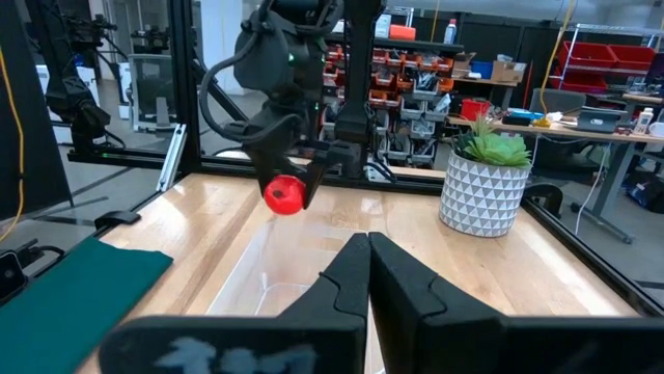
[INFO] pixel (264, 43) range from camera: 0.335 m
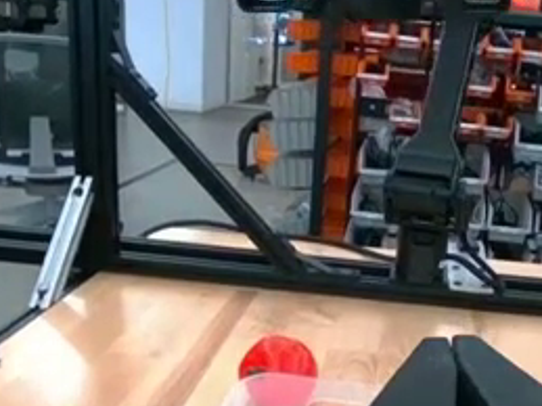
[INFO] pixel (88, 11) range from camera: 0.727 m
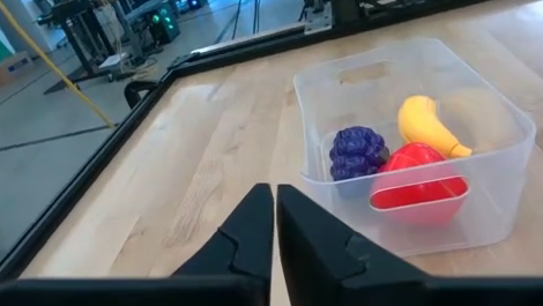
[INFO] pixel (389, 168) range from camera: 0.267 m
